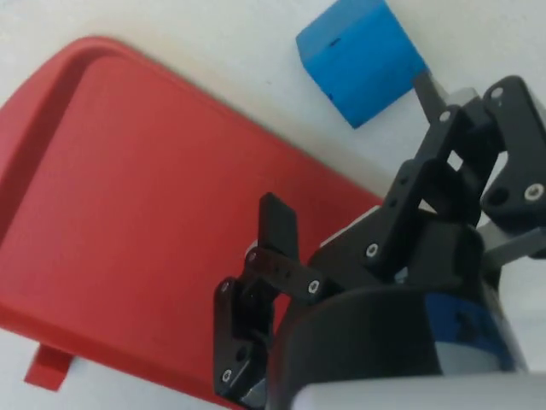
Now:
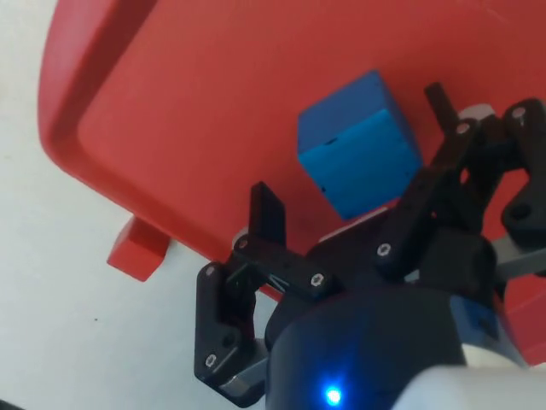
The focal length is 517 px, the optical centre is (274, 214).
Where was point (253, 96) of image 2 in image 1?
[110, 250]
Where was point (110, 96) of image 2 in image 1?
[4, 263]
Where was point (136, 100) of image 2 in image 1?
[23, 264]
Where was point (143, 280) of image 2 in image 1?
[56, 390]
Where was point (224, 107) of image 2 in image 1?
[91, 259]
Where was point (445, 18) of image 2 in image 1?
[228, 188]
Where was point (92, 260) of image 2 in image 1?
[19, 376]
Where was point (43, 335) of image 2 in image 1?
out of view
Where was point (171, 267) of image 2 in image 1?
[82, 373]
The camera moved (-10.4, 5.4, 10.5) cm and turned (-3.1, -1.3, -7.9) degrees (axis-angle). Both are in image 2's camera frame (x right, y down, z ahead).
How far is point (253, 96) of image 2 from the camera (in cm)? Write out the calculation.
In image 1: (110, 250)
Lens distortion: small
With the camera's turn undone = (110, 250) rotated by (3.1, 1.3, 7.9) degrees = (122, 200)
Shift in x = 122 - 253 = -131 px
Pixels from centre = 122 - 274 = -152 px
Depth = (focal length · move right - pixels from centre · move ahead) / shift = (517 · (-10.4) - (-152) · 10.5) / (-131) = (-5376.8 - (-1596)) / (-131) = -3780.8 / (-131) = 28.9 cm
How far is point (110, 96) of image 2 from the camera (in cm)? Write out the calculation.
In image 1: (4, 263)
Lens distortion: small
With the camera's turn undone = (4, 263) rotated by (3.1, 1.3, 7.9) degrees = (17, 198)
Shift in y = 198 - 96 = 102 px
Pixels from centre = 198 - 214 = -16 px
Depth = (focal length · move down - pixels from centre · move ahead) / shift = (517 · 5.4 - (-16) · 10.5) / 102 = (2791.8 - (-168)) / 102 = 2959.8 / 102 = 29.0 cm
